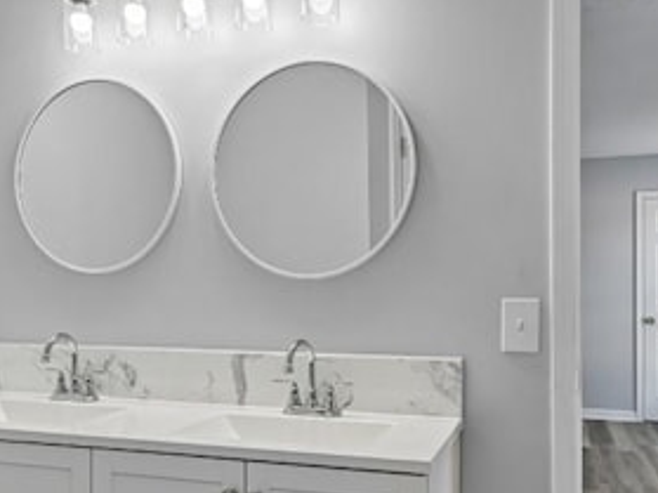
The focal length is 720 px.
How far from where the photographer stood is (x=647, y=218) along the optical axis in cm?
666

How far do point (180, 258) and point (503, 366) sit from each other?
3.32ft

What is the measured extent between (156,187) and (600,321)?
18.2 feet

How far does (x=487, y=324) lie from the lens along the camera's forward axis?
1859mm

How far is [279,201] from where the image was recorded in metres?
2.10

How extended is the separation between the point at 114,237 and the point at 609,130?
15.2ft

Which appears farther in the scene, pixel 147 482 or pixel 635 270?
pixel 635 270

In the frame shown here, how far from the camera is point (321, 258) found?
2.03 metres

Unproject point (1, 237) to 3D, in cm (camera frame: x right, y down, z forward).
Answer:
(-108, -2, 243)

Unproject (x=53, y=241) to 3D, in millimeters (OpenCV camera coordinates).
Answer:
(-877, -8, 2345)

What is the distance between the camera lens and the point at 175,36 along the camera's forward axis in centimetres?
226

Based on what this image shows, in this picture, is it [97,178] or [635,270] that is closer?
[97,178]

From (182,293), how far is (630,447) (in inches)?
178

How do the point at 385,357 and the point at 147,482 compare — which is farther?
the point at 385,357

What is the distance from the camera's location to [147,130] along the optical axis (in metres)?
2.27

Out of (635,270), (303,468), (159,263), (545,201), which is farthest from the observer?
(635,270)

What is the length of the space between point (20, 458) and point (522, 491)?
4.08 feet

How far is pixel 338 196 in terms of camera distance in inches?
80.3

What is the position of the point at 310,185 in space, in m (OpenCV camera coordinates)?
(-0.05, -0.17, 2.08)

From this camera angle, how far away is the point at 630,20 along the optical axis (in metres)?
3.58

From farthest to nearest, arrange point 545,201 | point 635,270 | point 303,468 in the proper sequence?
point 635,270 → point 545,201 → point 303,468

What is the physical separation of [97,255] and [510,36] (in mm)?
1377

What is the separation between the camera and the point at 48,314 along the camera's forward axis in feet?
7.71
